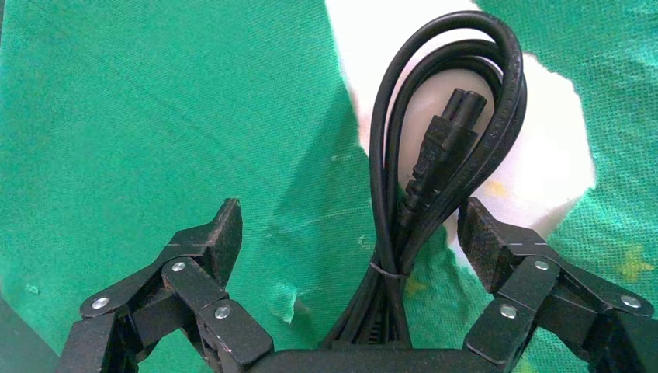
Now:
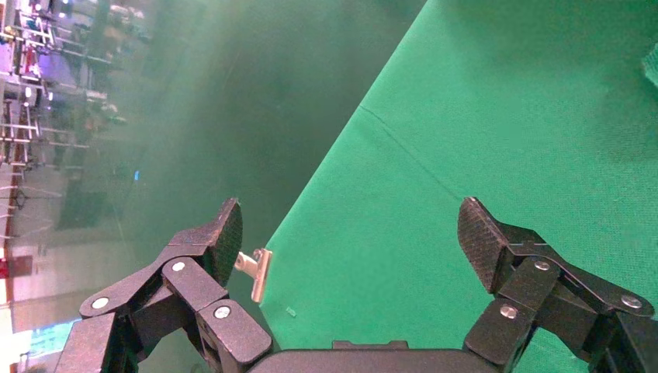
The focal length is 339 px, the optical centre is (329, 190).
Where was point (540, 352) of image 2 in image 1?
[260, 248]
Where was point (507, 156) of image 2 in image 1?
[168, 21]
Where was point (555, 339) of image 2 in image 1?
[268, 229]
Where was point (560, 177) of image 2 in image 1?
[222, 33]
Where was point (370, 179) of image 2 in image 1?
[51, 97]
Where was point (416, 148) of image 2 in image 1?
[80, 37]
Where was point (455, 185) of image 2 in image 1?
[133, 76]
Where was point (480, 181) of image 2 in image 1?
[154, 63]
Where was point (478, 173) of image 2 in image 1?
[149, 53]
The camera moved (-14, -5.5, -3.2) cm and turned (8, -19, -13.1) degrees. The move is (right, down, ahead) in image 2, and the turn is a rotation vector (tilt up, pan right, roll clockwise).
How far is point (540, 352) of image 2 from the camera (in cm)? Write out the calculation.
Match in image 1: (260, 248)
Lens distortion: small
Corrected for the turn = (260, 248) rotated by (-8, 19, 13.1) degrees = (355, 292)
Shift in x = 355 - 540 = -185 px
Pixels from centre = 355 - 329 = 26 px
Depth = (focal length * move right - pixels from centre * move ahead) / shift = (339 * (-14) - 26 * (-3.2)) / (-185) = (-4746 - (-83.2)) / (-185) = -4662.8 / (-185) = 25.2 cm
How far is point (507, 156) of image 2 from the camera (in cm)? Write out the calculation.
Match in image 1: (168, 21)
Lens distortion: small
Corrected for the turn = (168, 21) rotated by (-8, 19, 13.1) degrees = (326, 71)
Shift in x = 326 - 507 = -181 px
Pixels from centre = 326 - 329 = -3 px
Depth = (focal length * move right - pixels from centre * move ahead) / shift = (339 * (-14) - (-3) * (-3.2)) / (-181) = (-4746 - 9.6) / (-181) = -4755.6 / (-181) = 26.3 cm
